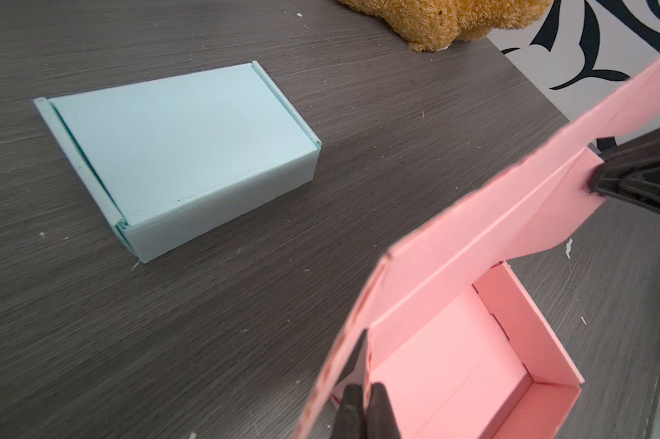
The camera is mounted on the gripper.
Which one is less deep in the scene, the finished light blue box at (190,148) or the pink paper box at (469,359)?
Options: the finished light blue box | the pink paper box
the finished light blue box

How long is the finished light blue box at (190,148) please?
Options: 9.4 cm | 5.7 cm | 15.5 cm
15.5 cm

